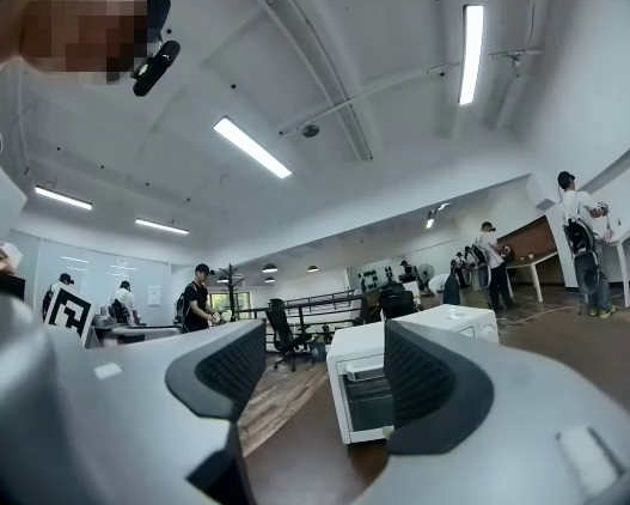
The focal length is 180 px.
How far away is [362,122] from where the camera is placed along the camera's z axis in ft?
7.267

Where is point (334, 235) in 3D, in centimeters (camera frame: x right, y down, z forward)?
(36.0, -32.6, 336.0)

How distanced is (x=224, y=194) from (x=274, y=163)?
8.087 ft

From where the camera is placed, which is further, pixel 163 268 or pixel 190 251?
pixel 190 251

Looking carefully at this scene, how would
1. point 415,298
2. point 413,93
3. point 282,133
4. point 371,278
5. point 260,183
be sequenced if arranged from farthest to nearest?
1. point 371,278
2. point 260,183
3. point 415,298
4. point 282,133
5. point 413,93

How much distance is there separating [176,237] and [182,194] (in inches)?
62.88

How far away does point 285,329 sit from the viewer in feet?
9.065

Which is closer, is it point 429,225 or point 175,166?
point 175,166

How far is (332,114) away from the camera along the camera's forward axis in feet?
7.297

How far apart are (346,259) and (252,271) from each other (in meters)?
2.767

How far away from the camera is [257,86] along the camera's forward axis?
167.8 centimetres

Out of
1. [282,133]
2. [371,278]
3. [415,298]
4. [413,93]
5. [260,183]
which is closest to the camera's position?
[413,93]

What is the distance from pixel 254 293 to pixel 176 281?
89.25 inches

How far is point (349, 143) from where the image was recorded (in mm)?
2848

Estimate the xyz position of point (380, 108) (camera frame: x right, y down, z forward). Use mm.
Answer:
(965, -2120, 2067)

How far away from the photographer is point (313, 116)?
225.2cm

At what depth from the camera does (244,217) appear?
4.560m

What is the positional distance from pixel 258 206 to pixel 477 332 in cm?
461.8

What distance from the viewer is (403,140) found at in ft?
8.909

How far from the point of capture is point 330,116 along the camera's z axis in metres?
2.262

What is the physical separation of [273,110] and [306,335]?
3603 millimetres

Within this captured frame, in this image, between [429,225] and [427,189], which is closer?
[427,189]

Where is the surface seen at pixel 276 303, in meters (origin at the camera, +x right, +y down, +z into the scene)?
(-0.633, 0.845, 2.937)
